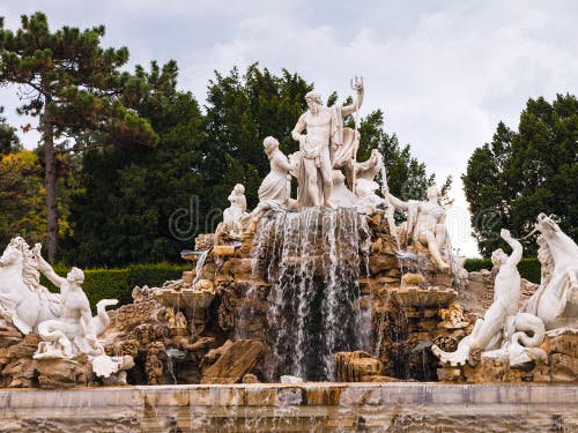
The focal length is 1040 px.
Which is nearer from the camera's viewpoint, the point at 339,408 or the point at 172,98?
the point at 339,408

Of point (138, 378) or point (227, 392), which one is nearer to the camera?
point (227, 392)

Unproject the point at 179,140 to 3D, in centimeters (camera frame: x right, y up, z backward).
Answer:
(-364, 255, -3481)

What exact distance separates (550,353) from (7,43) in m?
22.6

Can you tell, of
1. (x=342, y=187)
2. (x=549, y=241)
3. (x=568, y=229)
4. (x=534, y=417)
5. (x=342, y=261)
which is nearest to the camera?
(x=534, y=417)

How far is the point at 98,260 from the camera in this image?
3492cm

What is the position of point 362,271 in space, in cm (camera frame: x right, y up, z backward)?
(127, -96, -1793)

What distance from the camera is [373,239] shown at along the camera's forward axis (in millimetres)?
18450

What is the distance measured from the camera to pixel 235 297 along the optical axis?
17646 mm

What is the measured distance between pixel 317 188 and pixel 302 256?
9.02ft

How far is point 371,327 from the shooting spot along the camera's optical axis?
17.3 metres

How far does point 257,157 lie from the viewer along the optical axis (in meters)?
35.8

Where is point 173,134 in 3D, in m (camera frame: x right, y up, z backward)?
(-3.82, 2.73, -34.67)

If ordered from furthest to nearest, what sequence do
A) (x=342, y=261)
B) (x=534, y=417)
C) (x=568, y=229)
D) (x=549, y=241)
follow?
1. (x=568, y=229)
2. (x=342, y=261)
3. (x=549, y=241)
4. (x=534, y=417)

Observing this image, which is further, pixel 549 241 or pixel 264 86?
pixel 264 86

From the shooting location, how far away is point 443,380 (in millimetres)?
13757

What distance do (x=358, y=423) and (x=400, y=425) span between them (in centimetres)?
49

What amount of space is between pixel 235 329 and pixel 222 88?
77.3 feet

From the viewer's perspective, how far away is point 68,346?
13.5m

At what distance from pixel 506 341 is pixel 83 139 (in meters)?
31.7

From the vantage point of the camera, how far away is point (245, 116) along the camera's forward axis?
117 ft

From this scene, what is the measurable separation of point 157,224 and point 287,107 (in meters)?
6.04

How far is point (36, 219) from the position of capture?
37.3 meters
